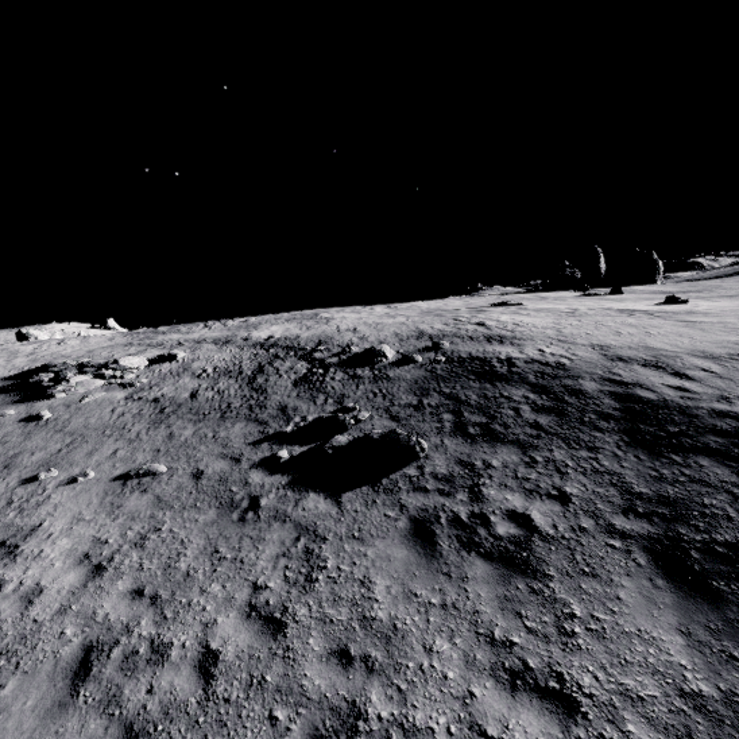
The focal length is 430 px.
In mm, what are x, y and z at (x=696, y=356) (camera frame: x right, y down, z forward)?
(11636, -419, 15061)

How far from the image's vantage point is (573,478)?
30.0ft

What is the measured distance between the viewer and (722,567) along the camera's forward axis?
635 centimetres

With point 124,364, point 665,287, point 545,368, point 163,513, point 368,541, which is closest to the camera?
point 368,541

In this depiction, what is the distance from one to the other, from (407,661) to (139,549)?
20.2 feet

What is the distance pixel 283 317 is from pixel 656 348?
92.4ft

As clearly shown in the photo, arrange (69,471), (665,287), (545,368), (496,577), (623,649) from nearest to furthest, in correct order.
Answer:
(623,649), (496,577), (69,471), (545,368), (665,287)

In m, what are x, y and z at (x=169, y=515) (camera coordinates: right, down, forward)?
(-4.59, 3.39, 9.91)

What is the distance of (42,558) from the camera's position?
8.81m

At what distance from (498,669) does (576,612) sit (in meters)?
1.52

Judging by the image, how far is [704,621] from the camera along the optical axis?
5587 millimetres

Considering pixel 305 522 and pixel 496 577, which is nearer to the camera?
pixel 496 577

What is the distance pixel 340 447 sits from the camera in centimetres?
1166

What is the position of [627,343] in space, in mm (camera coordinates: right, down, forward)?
(10619, -1035, 17495)

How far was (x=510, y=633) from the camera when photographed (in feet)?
19.3

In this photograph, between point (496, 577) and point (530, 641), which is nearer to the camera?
point (530, 641)

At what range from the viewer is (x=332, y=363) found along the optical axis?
1958 centimetres

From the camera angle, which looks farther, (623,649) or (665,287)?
(665,287)

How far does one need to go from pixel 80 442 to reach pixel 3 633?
7699 mm

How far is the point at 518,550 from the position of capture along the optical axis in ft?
24.1

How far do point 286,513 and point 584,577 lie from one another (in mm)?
5962

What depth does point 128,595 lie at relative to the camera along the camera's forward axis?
7.65m

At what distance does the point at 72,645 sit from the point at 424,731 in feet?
18.6
